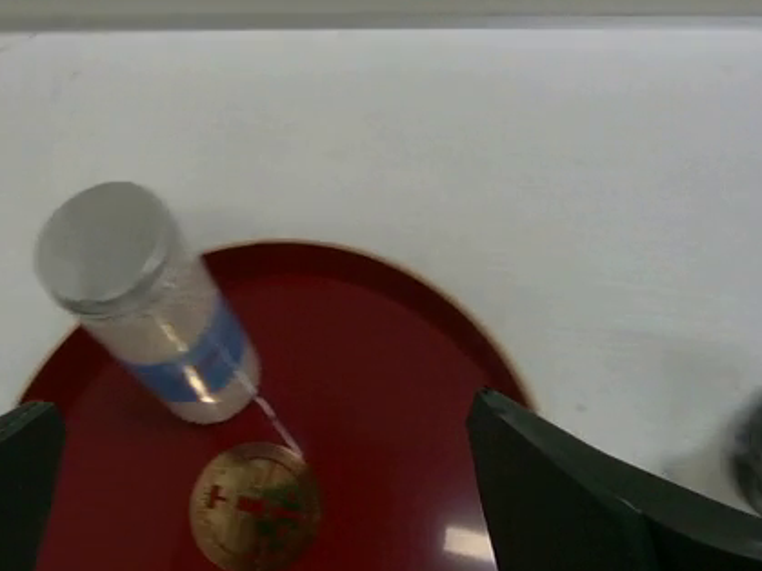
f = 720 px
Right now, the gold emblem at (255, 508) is 238 millimeters from the gripper tips.
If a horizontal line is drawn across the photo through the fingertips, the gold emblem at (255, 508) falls below it.
